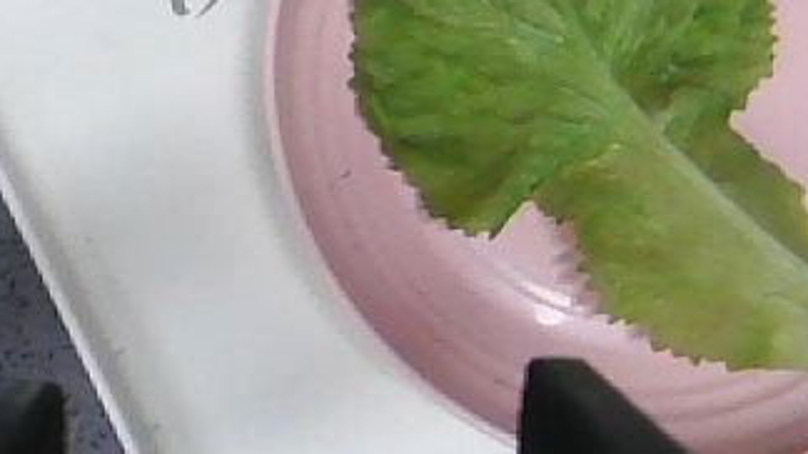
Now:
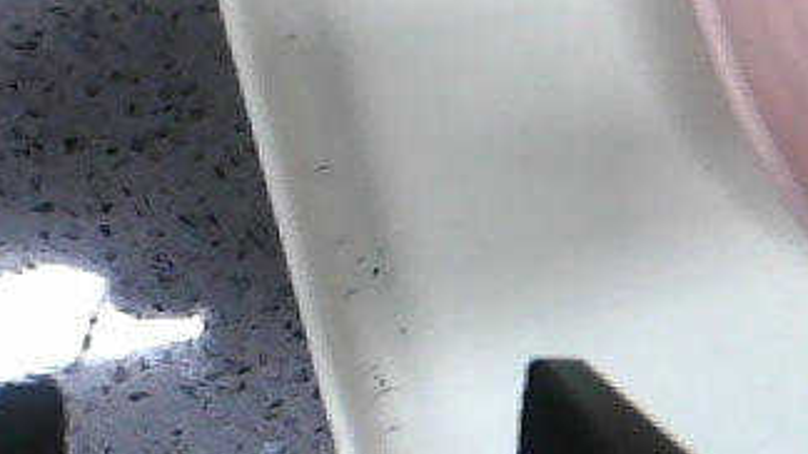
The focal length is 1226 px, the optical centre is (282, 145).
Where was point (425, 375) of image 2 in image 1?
out of view
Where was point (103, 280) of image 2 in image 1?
out of view
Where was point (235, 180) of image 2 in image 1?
[105, 448]
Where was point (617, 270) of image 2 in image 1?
[347, 448]
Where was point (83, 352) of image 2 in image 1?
out of view
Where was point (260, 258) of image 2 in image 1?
out of view
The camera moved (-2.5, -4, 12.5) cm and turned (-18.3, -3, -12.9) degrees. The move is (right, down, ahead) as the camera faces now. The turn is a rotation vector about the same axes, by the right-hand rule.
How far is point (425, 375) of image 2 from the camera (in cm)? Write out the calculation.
In image 1: out of view, so can't triangulate
Depth ≈ 19.2 cm
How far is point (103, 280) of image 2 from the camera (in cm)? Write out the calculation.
In image 1: out of view, so can't triangulate
Depth ≈ 19.3 cm
